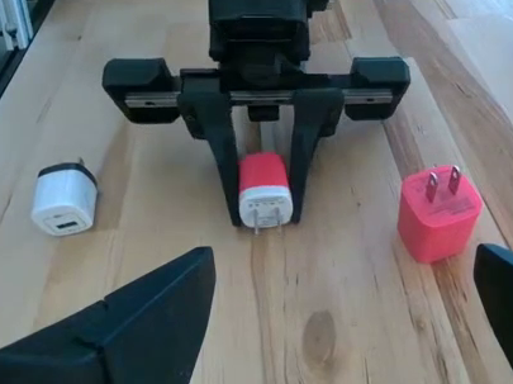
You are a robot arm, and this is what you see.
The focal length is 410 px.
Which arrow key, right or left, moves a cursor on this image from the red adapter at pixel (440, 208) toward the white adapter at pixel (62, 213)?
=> left
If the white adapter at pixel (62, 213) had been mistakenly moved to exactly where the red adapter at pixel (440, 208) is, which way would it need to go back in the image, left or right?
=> left
